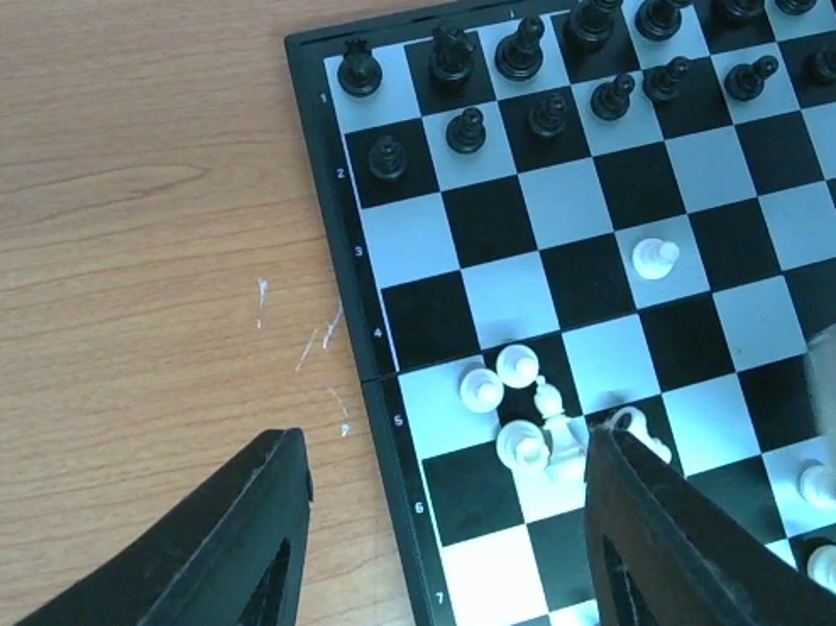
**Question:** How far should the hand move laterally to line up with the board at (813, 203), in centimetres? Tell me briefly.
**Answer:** Should be 15.1 cm to the right.

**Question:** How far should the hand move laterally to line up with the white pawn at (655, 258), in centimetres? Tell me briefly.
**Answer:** About 8.1 cm to the right, I think.

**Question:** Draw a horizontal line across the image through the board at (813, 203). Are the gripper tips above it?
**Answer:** No.

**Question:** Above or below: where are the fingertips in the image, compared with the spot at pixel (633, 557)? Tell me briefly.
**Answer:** The fingertips appear above the spot at pixel (633, 557) in the image.

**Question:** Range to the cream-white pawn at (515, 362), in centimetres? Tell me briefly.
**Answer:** Its depth is about 24.5 cm.

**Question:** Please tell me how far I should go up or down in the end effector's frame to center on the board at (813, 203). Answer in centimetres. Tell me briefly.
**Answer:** Move the gripper 3.2 cm down.

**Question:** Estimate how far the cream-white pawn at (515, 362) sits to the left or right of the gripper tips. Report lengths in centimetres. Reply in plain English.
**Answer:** Roughly 2.5 cm to the right for the cream-white pawn at (515, 362).

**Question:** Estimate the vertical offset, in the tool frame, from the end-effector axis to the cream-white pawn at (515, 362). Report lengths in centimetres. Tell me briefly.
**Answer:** Shift 7.6 cm down.

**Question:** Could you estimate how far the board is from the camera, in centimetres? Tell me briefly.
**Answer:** It's 27.2 cm away.

